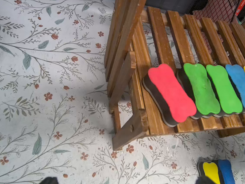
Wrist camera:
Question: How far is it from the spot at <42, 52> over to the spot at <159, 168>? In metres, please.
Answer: Roughly 0.350 m.

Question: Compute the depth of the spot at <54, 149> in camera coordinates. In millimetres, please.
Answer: About 263 mm.

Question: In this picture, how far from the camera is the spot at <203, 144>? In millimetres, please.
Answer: Maybe 348 mm.

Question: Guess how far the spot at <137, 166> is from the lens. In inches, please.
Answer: 11.2 in from the camera.

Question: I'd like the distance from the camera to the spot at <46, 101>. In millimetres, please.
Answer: It's 296 mm away.

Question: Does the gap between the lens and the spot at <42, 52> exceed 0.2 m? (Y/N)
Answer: Y

